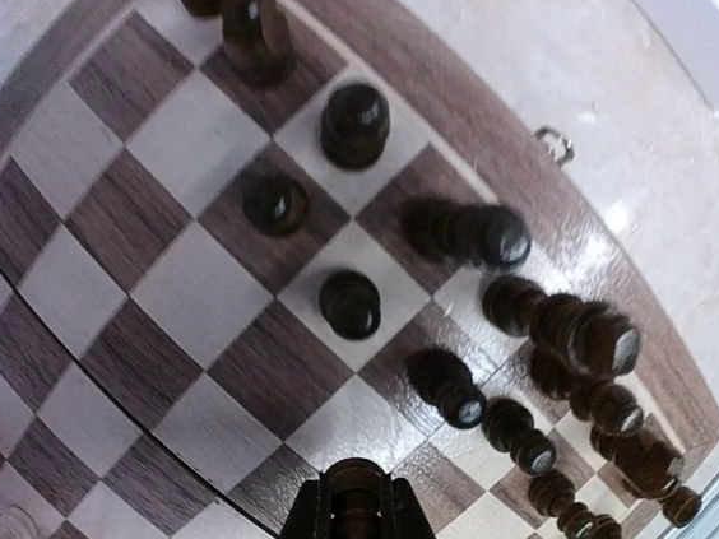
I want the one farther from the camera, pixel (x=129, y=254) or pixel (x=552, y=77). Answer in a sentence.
Of pixel (x=129, y=254) and pixel (x=552, y=77), the one farther from the camera is pixel (x=552, y=77).
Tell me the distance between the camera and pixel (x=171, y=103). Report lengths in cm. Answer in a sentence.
The distance between the lens and pixel (x=171, y=103) is 11.2 cm.
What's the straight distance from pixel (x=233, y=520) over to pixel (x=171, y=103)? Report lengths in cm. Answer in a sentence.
Pixel (x=233, y=520) and pixel (x=171, y=103) sit about 12.8 cm from each other.
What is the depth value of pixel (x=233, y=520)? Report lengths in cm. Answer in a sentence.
Judging by eye, pixel (x=233, y=520) is 12.5 cm from the camera.
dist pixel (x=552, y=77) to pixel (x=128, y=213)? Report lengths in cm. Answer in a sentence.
The distance from pixel (x=552, y=77) to pixel (x=128, y=213) is 14.9 cm.
